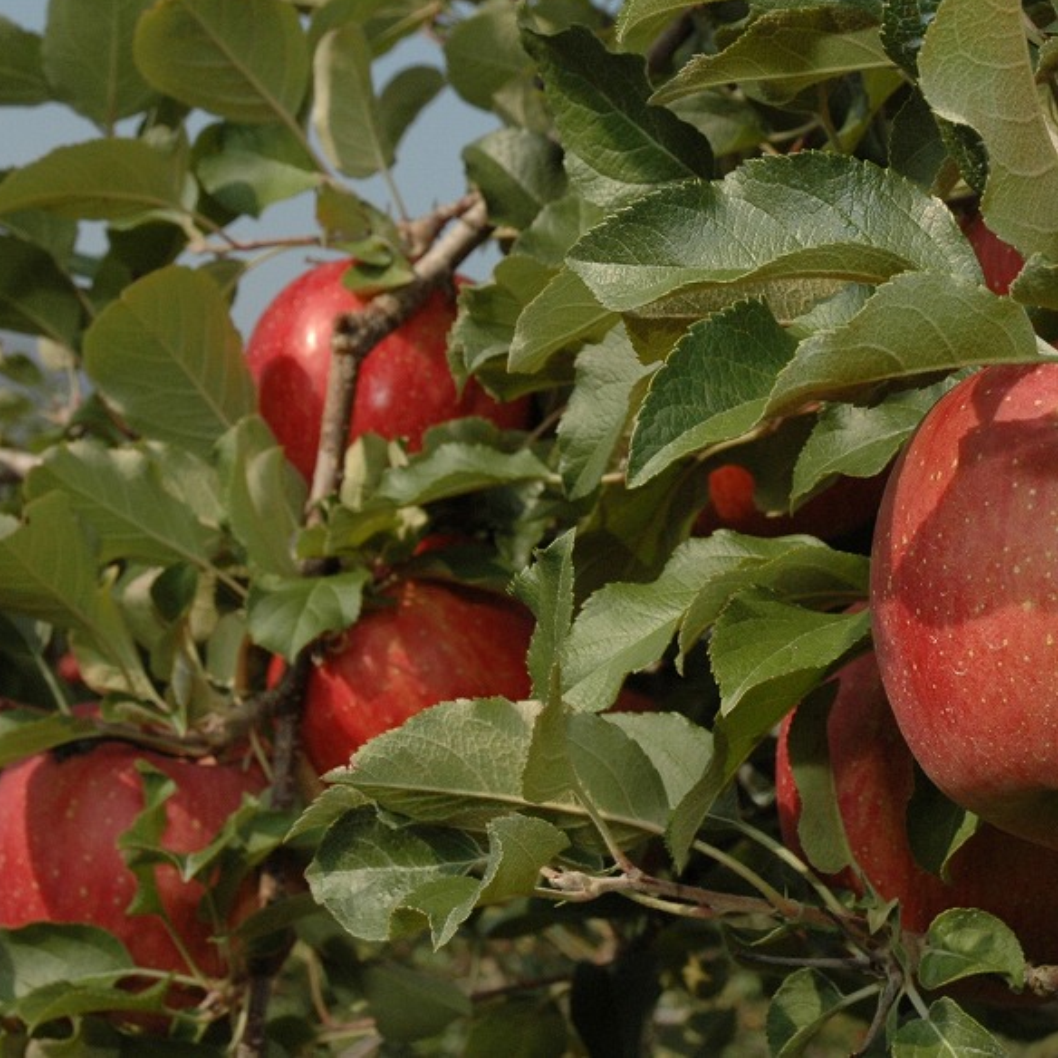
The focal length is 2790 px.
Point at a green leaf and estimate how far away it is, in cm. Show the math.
Position in the image: (767, 240)
Edges: (567, 263), (948, 218)
Span in the image = sqrt((948 - 567)^2 + (263 - 218)^2) = 384 px
Real span ≈ 6.6 cm
Distance from the camera = focal length * real span / span in the image = 2790 * 6.6 / 384 = 48.0 cm
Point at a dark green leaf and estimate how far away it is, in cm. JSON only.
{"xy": [102, 28], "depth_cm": 79.8}
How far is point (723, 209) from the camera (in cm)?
47.9
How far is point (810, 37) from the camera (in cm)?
50.8
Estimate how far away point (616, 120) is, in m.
0.57
